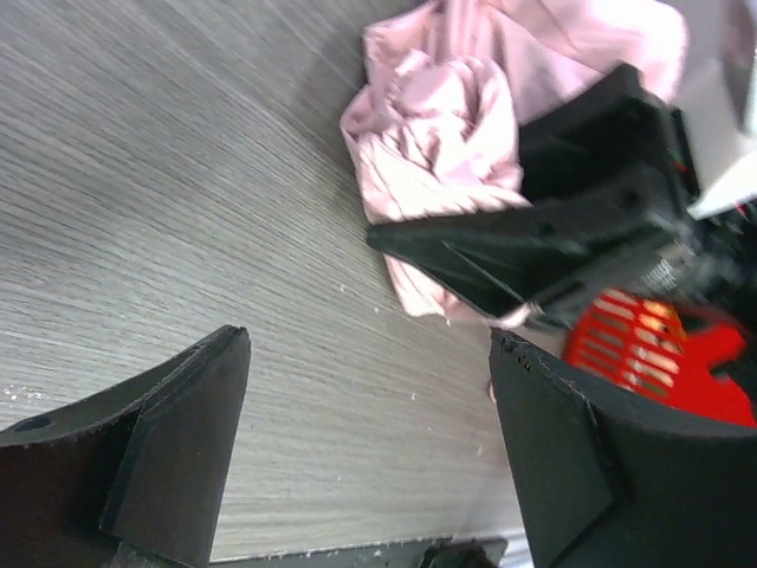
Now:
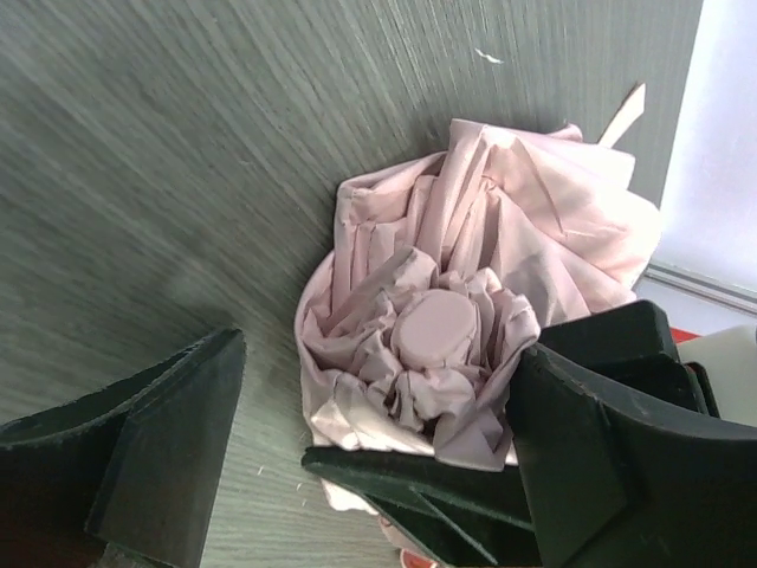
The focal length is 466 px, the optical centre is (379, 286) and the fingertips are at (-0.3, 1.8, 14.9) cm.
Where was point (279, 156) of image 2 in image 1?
[299, 18]
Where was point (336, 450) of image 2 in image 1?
[387, 224]
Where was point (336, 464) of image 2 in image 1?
[387, 232]
